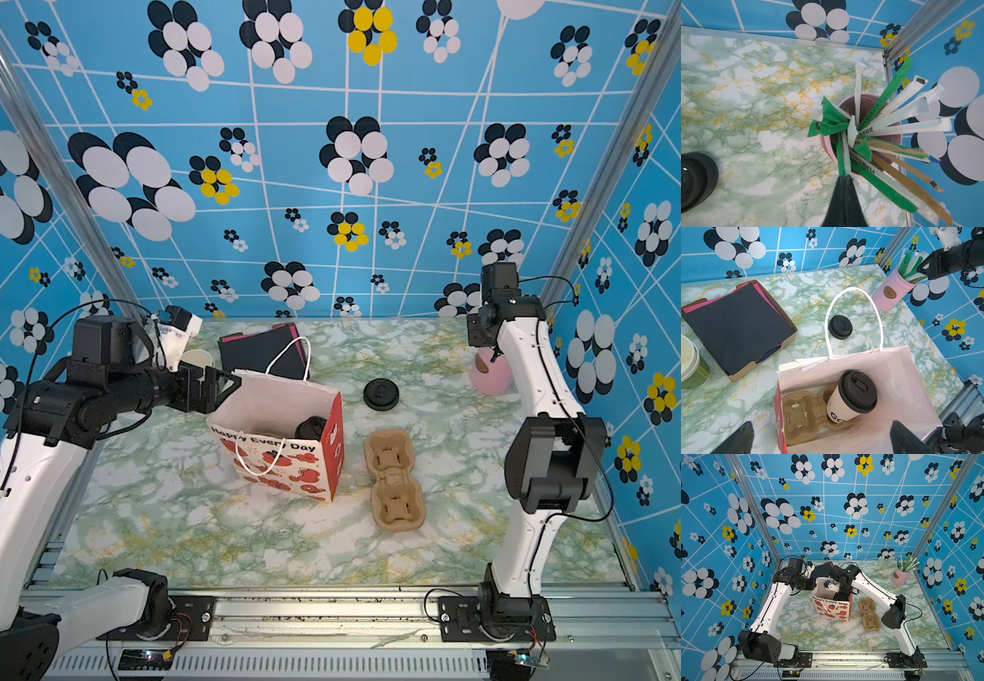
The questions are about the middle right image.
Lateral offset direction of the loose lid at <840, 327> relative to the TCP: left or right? right
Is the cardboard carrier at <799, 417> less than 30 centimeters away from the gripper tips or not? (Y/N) Y
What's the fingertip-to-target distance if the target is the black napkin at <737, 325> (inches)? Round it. around 14 inches
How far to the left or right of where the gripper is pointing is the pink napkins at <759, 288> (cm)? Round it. left 17 centimeters
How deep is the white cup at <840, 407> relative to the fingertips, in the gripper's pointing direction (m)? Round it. around 0.14 meters
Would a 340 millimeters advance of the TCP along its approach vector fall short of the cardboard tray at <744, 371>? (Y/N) N
